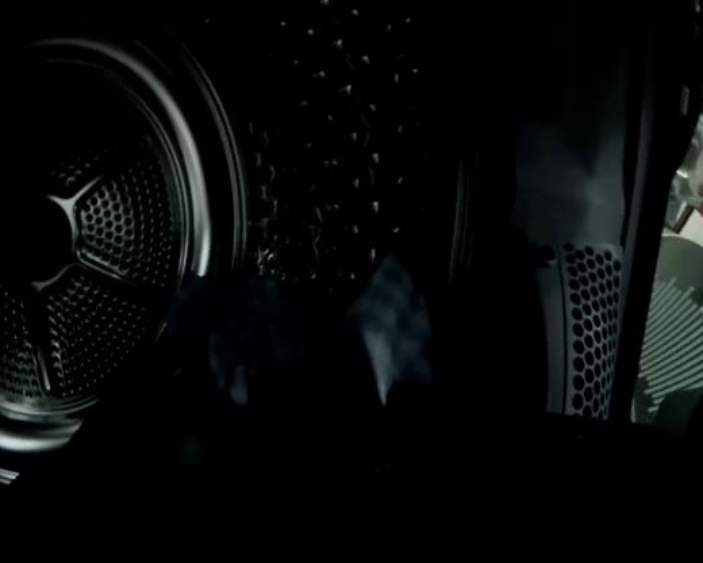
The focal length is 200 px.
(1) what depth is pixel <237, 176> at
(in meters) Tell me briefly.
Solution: Its depth is about 0.292 meters.
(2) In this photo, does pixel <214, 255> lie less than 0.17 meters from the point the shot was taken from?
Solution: No.
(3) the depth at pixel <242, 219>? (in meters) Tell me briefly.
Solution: The camera is 0.313 meters from pixel <242, 219>.
